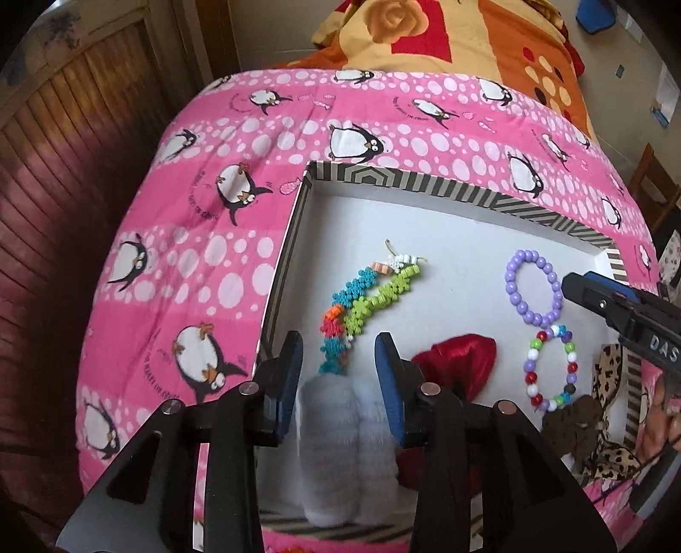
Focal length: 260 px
How far is the spot at pixel 452,267 from where the picture was taken?
1) 18 centimetres 2) 10 centimetres 3) 31 centimetres
Answer: 1) 18 centimetres
So how far away from us is the red satin scrunchie at 460,362 in this picture?
1) 13 centimetres 2) 8 centimetres
Answer: 1) 13 centimetres
Which is nearest the camera out of the white fluffy scrunchie at 344,446 and the spot at pixel 283,148?
1) the white fluffy scrunchie at 344,446 2) the spot at pixel 283,148
Answer: 1) the white fluffy scrunchie at 344,446
Which is at less depth: the spot at pixel 356,343 or the spot at pixel 178,159?
1) the spot at pixel 356,343 2) the spot at pixel 178,159
Answer: 1) the spot at pixel 356,343
In three-dimensional space, how far apart are the pink penguin bedspread at 204,255 and the red satin scrunchie at 460,362?
1) 31 centimetres 2) 19 centimetres 3) 51 centimetres
Answer: 2) 19 centimetres
Check: the pink penguin bedspread at 204,255 nearer than 36 centimetres to camera?
1) Yes 2) No
Answer: 1) Yes
How much more distant than the spot at pixel 221,283 is the spot at pixel 384,207 (centimetres)? No need to be exact.
Answer: 3 centimetres
Can you tell if the spot at pixel 521,244 is more than 10 centimetres away from the camera?
1) Yes 2) No
Answer: 1) Yes
